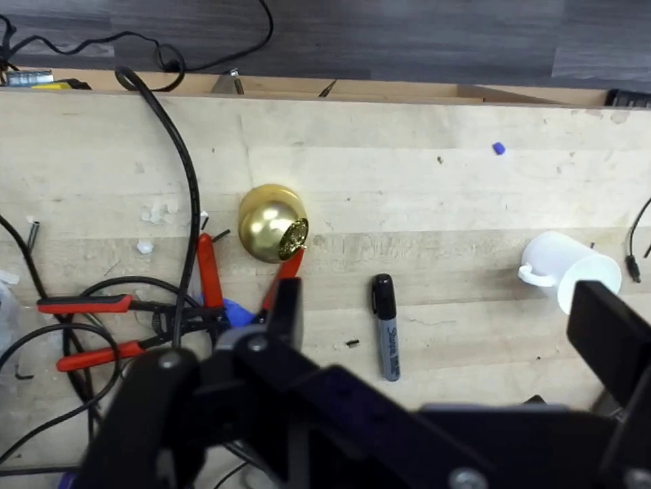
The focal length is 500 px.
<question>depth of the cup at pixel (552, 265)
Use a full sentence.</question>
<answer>By my estimate, the cup at pixel (552, 265) is 0.522 meters from the camera.</answer>
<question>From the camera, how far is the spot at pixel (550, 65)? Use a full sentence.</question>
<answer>The spot at pixel (550, 65) appears at a camera distance of 1.434 meters.</answer>
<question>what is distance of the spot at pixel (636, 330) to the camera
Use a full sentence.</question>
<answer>Seen from the camera, the spot at pixel (636, 330) lies at a depth of 0.123 meters.</answer>
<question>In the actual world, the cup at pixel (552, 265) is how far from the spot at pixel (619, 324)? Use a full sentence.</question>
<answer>Going straight from the cup at pixel (552, 265) to the spot at pixel (619, 324) covers 0.426 meters.</answer>
